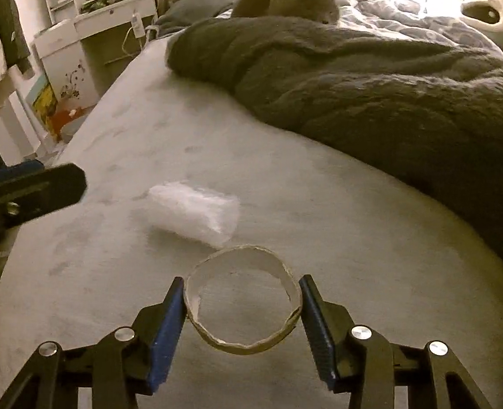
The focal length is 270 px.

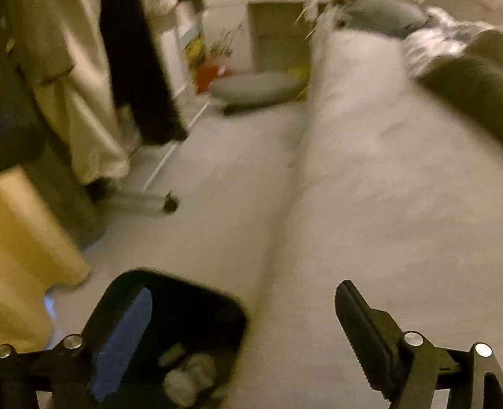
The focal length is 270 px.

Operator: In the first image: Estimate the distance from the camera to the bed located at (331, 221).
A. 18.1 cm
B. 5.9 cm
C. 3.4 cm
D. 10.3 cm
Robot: A
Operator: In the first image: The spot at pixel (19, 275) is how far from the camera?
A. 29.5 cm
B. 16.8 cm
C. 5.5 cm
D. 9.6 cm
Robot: B
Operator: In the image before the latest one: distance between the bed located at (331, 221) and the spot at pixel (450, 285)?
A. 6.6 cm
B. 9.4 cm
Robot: B
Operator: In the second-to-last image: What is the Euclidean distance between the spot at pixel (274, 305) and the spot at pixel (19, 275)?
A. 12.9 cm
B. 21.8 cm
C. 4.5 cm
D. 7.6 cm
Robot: B
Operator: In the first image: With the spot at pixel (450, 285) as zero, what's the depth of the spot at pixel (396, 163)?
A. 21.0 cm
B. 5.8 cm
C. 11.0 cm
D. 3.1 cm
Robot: B
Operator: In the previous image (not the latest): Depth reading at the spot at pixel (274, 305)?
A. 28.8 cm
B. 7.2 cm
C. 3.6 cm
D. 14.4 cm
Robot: D
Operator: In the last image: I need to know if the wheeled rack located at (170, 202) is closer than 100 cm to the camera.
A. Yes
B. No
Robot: A
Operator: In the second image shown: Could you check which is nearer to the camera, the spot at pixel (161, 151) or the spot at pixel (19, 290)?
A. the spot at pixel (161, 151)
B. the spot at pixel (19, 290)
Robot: B
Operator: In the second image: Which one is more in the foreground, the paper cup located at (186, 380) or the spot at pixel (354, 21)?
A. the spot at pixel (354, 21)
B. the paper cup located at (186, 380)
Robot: B
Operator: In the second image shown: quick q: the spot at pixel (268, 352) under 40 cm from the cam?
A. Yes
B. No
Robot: A
